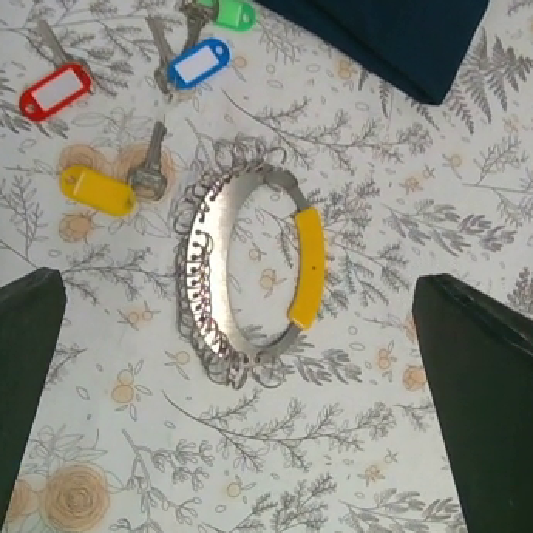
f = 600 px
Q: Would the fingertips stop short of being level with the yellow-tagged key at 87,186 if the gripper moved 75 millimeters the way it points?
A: yes
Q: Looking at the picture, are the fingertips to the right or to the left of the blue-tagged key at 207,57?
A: right
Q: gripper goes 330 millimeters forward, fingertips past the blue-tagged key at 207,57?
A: yes
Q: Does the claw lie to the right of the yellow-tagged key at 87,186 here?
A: yes
